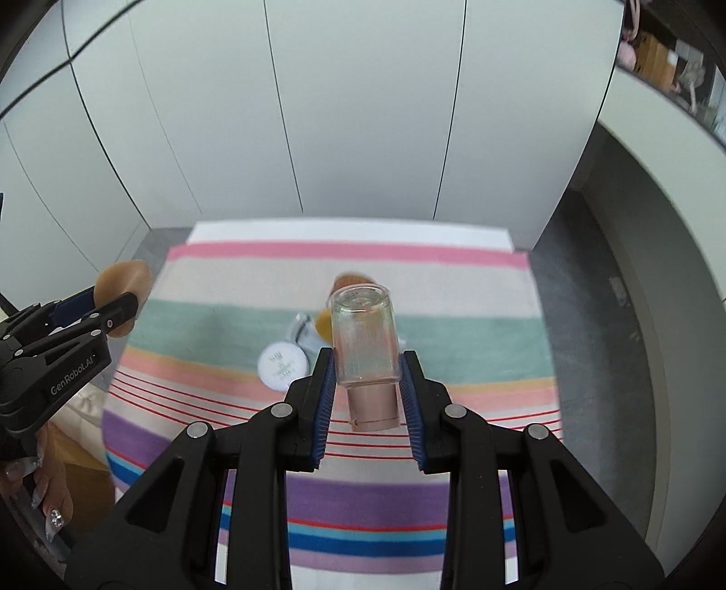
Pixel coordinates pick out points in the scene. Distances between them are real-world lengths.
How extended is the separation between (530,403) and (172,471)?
0.33 m

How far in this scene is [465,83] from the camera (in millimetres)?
518

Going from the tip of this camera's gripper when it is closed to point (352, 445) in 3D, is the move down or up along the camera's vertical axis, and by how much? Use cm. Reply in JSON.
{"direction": "down", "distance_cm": 12.2}

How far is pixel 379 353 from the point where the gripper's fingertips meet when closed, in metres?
0.01

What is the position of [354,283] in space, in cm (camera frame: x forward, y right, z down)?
(28.9, -1.0, -0.4)

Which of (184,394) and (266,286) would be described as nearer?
(184,394)

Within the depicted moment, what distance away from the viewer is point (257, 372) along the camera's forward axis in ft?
0.95

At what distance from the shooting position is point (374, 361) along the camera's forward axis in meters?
0.12

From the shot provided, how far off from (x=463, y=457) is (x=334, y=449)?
0.23 metres

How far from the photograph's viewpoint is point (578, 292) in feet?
2.80

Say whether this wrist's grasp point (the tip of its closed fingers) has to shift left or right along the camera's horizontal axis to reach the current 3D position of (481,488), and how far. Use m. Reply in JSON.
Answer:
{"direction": "right", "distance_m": 0.024}

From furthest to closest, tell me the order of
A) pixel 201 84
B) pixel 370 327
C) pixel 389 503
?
pixel 201 84, pixel 389 503, pixel 370 327

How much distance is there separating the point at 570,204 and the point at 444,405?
1583mm

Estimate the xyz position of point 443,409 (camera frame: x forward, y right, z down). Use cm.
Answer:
(7.6, 2.4, 3.7)

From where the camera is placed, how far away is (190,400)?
0.27 metres

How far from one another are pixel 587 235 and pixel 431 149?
37.97 inches

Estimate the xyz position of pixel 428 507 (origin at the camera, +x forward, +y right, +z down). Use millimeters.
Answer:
(207, 63, 218)

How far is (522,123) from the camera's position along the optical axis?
0.57m

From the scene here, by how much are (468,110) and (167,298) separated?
77.5cm

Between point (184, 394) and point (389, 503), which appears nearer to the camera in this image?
point (389, 503)

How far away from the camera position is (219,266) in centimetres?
37.6

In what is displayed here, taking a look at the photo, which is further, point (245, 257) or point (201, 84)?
point (201, 84)

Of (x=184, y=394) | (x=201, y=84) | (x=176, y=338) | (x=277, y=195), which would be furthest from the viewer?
(x=277, y=195)

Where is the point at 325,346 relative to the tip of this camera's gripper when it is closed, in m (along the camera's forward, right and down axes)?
(0.168, -0.043, 0.028)

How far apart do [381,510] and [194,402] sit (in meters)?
0.24

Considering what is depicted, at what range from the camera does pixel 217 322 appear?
0.33 m

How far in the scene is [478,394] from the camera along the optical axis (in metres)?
0.27
